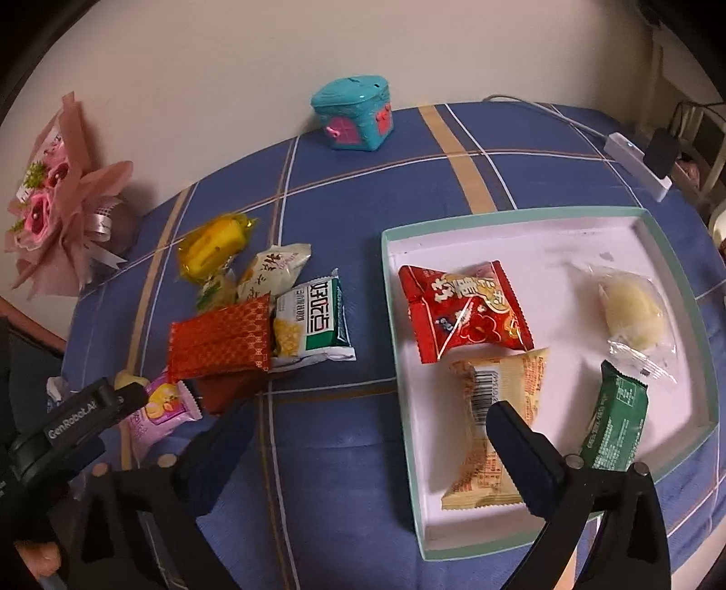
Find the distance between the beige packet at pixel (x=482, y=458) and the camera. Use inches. 5.1 inches
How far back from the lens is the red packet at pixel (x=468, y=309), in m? 0.153 metres
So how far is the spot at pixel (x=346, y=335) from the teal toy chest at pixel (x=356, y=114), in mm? 246 millimetres
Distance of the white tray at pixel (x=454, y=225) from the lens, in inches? 8.0 inches
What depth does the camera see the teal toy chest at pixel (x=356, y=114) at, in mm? 251 millimetres
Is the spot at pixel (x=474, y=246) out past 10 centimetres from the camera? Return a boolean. true
